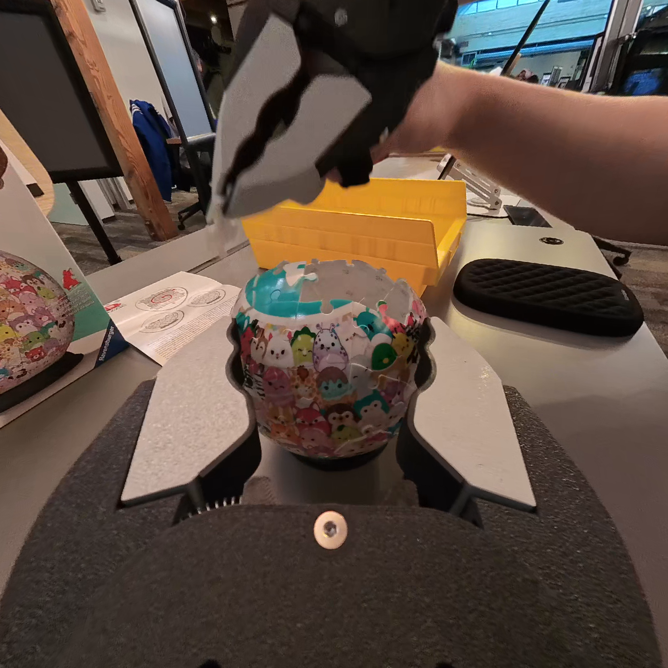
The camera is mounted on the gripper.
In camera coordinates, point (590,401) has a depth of 22.5 cm.
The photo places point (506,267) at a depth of 37.5 cm.
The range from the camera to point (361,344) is 12.2 cm.
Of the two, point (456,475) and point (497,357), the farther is point (497,357).
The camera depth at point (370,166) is 16.0 cm.
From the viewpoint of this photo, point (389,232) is 31.0 cm away.
